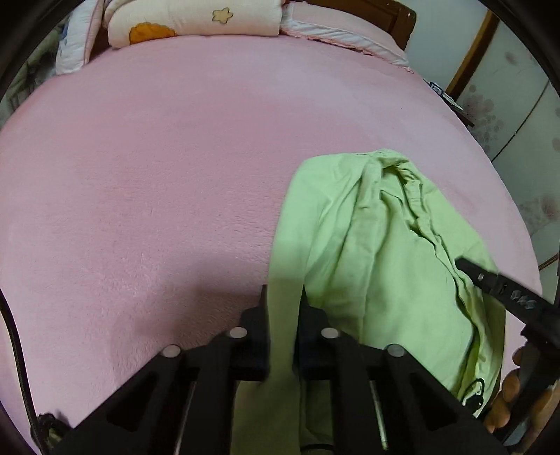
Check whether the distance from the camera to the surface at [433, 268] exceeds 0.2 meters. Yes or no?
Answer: no
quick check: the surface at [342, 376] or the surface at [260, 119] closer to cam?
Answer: the surface at [342, 376]
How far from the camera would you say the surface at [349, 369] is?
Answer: 0.056 meters
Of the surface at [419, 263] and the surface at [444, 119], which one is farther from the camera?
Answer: the surface at [444, 119]
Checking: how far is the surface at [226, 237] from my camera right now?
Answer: 0.128 meters
